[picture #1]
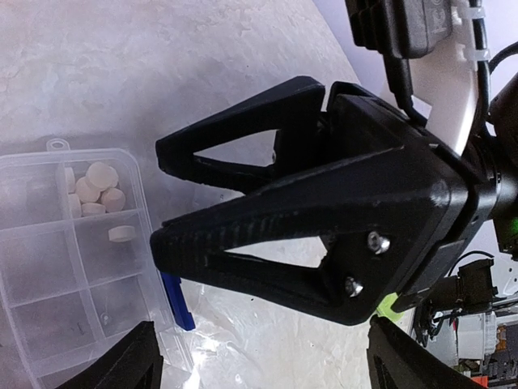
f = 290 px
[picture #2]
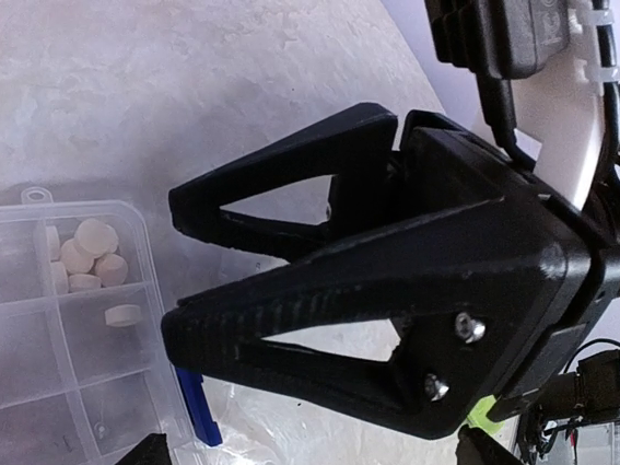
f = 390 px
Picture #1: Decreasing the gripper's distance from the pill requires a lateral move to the left.
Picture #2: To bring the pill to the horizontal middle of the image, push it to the right.
